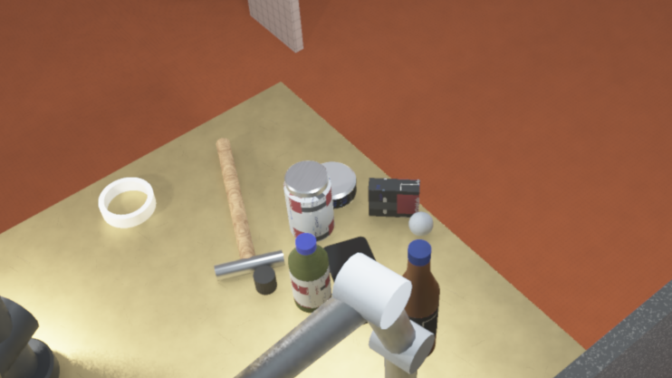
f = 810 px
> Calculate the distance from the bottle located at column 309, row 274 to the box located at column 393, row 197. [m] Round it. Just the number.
0.2
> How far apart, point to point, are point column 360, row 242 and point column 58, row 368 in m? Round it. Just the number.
0.5
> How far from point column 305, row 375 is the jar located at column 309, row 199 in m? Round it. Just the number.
0.3
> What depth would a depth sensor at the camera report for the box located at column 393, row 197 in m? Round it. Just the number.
1.3
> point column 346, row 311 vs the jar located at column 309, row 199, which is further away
jar located at column 309, row 199
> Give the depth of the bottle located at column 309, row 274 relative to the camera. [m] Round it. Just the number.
1.2
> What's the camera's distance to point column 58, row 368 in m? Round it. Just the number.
1.2
